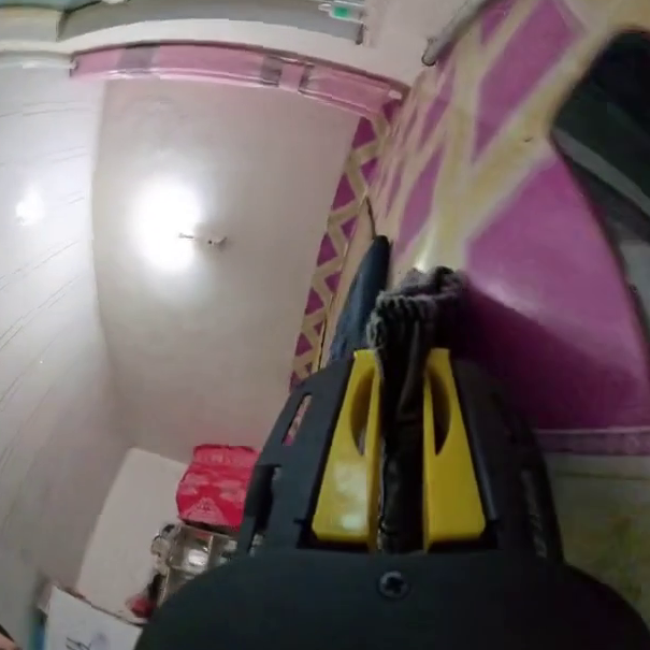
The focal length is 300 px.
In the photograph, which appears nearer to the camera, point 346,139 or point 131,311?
point 346,139

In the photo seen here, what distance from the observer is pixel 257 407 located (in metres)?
3.095

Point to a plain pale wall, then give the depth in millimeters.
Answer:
(197, 257), 2329 millimeters

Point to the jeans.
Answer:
(414,300)

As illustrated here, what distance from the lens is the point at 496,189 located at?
0.233 meters

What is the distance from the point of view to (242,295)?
247.0 cm

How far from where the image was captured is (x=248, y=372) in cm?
286.1

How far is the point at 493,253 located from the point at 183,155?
2.375 meters

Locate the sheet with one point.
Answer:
[530,182]

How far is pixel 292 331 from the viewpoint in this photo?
2.600m

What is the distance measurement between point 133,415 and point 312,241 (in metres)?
2.956

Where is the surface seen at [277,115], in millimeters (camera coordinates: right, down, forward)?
(-382, -1358, 1780)

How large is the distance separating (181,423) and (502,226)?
3.786m

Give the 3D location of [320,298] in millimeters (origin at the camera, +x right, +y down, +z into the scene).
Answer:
(-37, -206, 2378)

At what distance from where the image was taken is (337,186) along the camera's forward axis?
1.974m

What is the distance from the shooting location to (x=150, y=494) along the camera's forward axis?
3179mm

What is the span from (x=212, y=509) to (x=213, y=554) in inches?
19.68

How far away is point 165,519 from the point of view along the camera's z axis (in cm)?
296.8

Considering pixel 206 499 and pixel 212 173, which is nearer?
pixel 212 173

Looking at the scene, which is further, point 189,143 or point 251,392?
point 251,392
